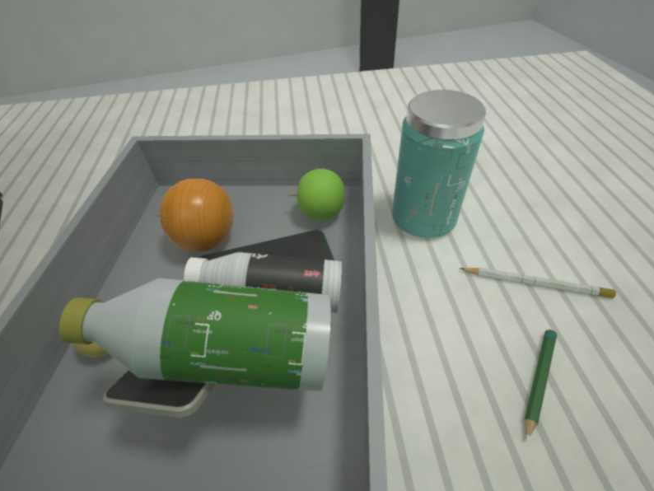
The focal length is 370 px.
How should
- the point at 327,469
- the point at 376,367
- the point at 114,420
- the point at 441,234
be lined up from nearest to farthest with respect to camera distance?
the point at 376,367 → the point at 327,469 → the point at 114,420 → the point at 441,234

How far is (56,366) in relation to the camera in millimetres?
341

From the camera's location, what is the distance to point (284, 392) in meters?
0.32

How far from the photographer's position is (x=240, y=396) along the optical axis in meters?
0.32

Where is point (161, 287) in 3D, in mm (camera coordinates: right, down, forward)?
(-106, 27, 240)

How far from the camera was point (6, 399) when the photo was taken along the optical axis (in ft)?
0.96

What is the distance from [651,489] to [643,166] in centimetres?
42.2

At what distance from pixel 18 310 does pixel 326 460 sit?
274 mm

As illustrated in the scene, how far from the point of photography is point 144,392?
0.25 m

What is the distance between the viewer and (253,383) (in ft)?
0.78

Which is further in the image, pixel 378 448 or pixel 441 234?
pixel 441 234

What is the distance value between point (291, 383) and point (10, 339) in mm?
236

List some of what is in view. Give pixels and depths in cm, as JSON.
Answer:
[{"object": "jar", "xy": [436, 161], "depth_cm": 35.0}, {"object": "bottle", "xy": [270, 273], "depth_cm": 31.4}, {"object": "pencil", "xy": [543, 282], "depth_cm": 37.6}]

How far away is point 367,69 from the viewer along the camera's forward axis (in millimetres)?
2631

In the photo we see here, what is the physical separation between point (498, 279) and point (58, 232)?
0.53 metres

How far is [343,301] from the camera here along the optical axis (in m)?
0.38

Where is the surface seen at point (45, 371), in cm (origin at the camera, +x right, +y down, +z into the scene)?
(-24.9, 11.1, 33.0)

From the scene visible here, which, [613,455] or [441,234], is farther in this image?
[441,234]
